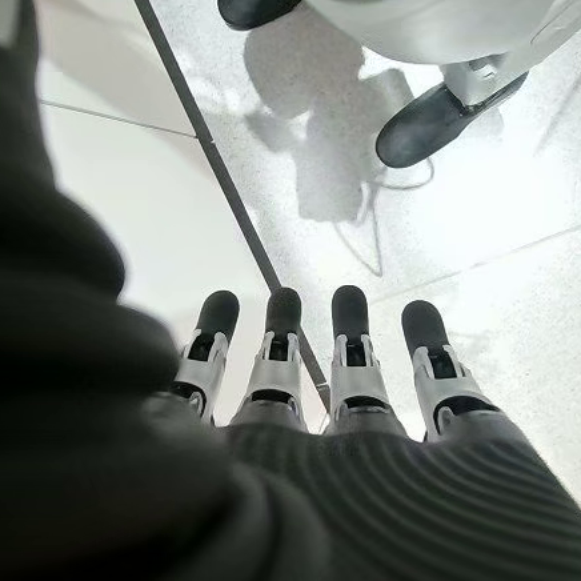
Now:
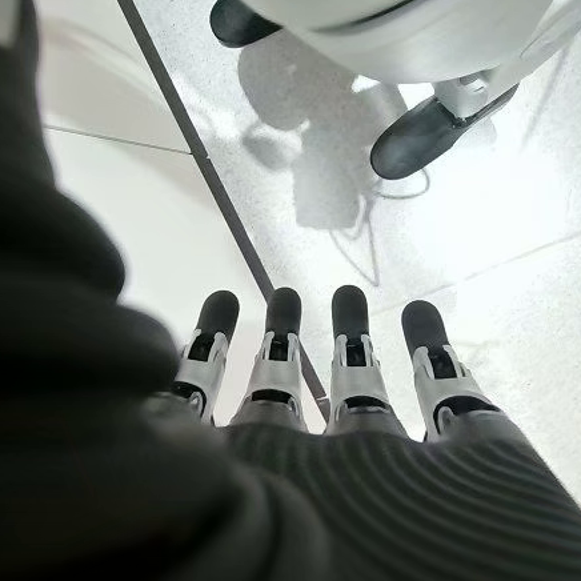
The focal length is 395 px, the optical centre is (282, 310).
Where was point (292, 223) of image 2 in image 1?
[295, 209]
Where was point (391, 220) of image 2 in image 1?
[395, 208]
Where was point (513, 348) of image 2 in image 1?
[513, 339]
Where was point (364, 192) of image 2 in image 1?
[368, 180]
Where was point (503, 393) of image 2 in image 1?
[501, 383]
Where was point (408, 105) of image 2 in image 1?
[415, 94]
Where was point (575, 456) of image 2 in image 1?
[570, 446]
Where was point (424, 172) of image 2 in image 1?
[429, 162]
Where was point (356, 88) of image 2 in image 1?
[363, 75]
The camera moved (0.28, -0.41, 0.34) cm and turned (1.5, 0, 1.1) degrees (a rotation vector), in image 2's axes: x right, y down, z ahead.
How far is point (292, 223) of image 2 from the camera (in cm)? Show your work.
Match in image 1: (295, 209)
Lens distortion: small
Corrected for the turn = (295, 209) rotated by (-1.5, 0, -1.1) degrees = (293, 220)
Shift in y = 220 − 223 = -3 px, too small to triangulate
Depth by eye ≈ 54.0 cm
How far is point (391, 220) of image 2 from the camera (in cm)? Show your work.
Match in image 1: (395, 208)
Lens distortion: small
Corrected for the turn = (395, 208) rotated by (-1.5, 0, -1.1) degrees = (392, 217)
Shift in y = 217 − 220 = -3 px, too small to triangulate
Depth by eye ≈ 51.3 cm
